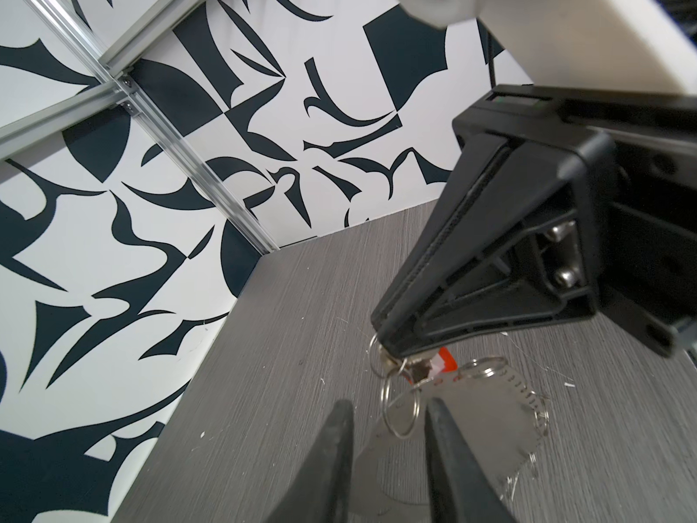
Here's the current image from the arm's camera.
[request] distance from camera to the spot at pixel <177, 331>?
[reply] Close to 63.5 centimeters.
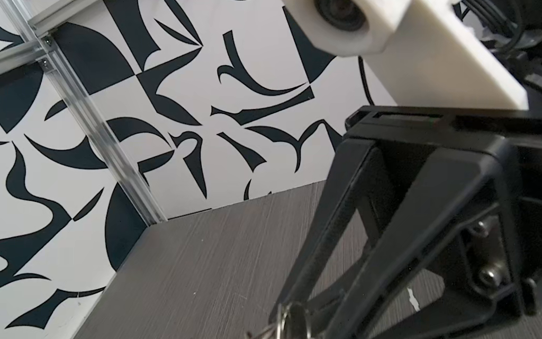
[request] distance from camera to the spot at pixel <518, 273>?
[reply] Close to 12.3 centimeters.
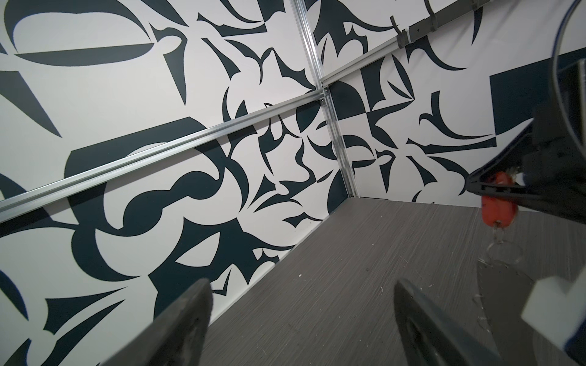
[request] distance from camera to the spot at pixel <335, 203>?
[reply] Close to 87.0 centimeters.
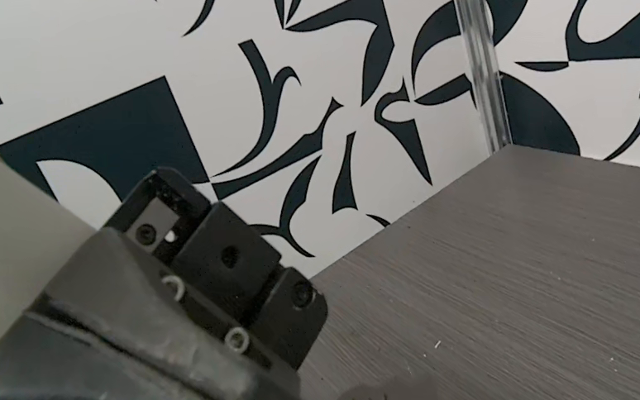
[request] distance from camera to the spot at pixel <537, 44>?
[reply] Close to 77.6 centimeters.
